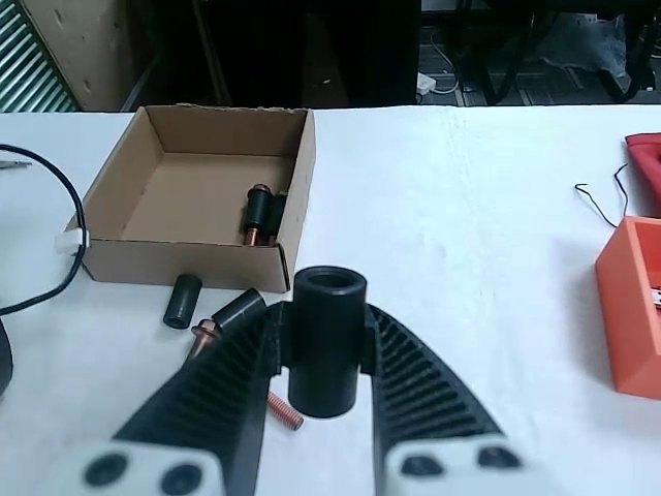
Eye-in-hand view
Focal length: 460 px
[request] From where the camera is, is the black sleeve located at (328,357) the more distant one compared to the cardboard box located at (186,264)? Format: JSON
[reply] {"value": false}
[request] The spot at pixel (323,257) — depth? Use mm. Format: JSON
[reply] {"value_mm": 350}
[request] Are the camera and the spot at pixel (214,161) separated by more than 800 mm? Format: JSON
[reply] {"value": false}
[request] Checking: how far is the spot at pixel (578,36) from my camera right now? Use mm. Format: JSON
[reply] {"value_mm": 1676}
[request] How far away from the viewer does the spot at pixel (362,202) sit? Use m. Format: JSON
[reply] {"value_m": 0.387}
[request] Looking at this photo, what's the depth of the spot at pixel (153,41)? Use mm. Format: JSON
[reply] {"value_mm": 1370}
